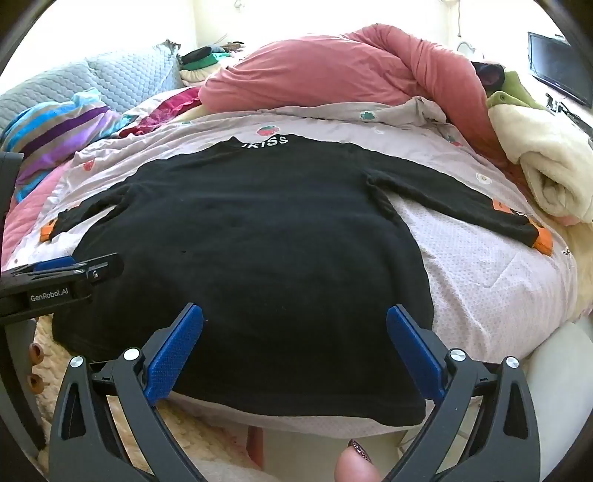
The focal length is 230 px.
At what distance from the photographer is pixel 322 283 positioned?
7.21 inches

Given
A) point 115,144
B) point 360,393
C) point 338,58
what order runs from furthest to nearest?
point 115,144 → point 338,58 → point 360,393

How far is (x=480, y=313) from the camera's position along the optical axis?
0.501 feet

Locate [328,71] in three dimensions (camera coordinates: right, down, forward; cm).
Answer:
(9.1, -46.9, 48.6)

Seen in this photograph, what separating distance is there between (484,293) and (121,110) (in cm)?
162.2

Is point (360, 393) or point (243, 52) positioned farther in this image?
point (243, 52)

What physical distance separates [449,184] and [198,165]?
449 mm

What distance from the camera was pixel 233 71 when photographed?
57.4 centimetres

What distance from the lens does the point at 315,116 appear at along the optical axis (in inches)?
21.78

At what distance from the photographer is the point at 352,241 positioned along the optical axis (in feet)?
0.701

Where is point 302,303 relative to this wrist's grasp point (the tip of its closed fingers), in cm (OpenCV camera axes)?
(0.5, 1.0, 4.3)

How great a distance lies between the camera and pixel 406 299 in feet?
0.534

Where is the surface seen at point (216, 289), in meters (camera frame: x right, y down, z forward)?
(-0.067, 0.039, 0.183)

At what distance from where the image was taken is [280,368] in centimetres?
14.7

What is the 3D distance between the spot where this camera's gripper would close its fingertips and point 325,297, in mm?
51

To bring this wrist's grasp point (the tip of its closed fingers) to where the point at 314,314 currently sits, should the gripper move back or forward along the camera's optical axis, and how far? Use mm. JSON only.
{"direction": "forward", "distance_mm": 37}

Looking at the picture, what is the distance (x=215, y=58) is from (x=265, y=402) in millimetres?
2216

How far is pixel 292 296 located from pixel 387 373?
97mm

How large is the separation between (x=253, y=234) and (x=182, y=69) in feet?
7.145

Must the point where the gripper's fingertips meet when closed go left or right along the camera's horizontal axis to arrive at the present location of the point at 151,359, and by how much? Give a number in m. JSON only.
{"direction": "left", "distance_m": 0.054}

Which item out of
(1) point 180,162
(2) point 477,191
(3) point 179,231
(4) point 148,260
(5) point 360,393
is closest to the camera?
(5) point 360,393

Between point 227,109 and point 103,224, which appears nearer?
point 103,224

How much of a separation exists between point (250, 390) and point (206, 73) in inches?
86.35

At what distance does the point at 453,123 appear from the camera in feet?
1.463

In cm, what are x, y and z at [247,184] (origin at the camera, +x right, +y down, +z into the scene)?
(-6.9, -8.7, 31.9)

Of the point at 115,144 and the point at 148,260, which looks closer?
the point at 148,260

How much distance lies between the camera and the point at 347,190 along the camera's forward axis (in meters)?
0.293
